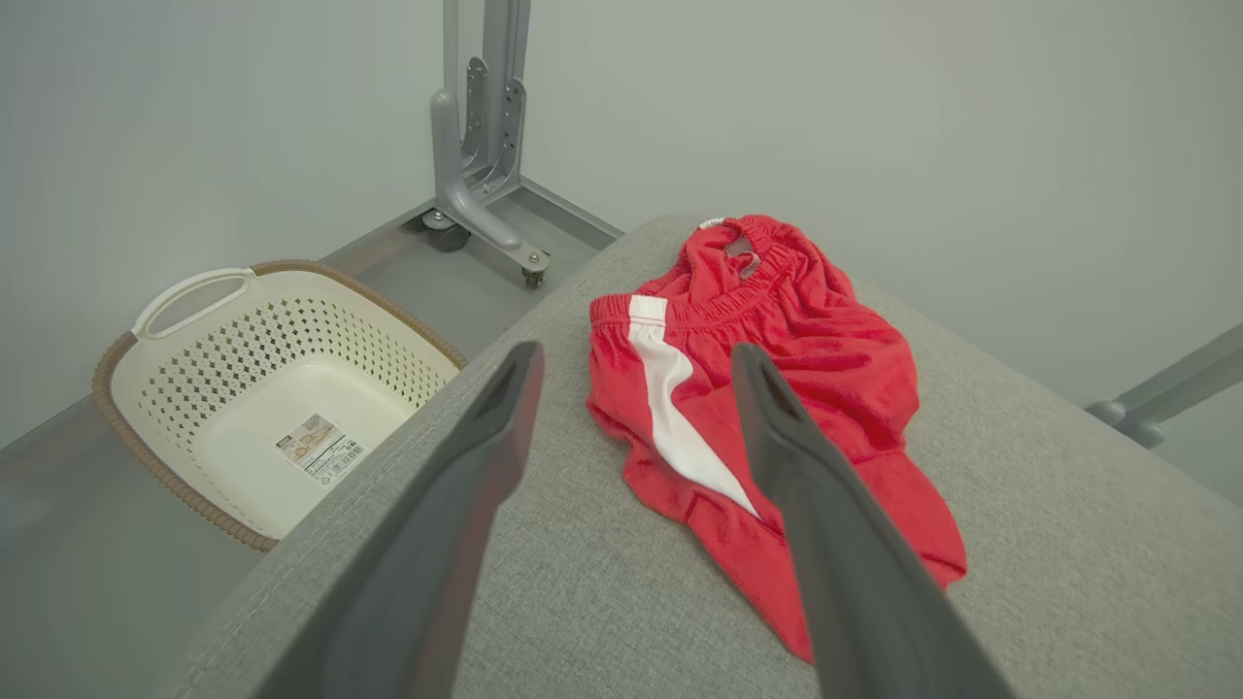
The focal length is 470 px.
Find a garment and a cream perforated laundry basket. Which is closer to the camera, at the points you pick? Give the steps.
Garment: pixel (842, 376), depth ≈ 23.8 cm
Cream perforated laundry basket: pixel (261, 387), depth ≈ 53.7 cm
Comparison: 23.8 < 53.7
Closer: garment
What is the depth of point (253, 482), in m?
0.469
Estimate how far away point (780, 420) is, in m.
0.081
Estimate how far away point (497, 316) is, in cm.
71.9
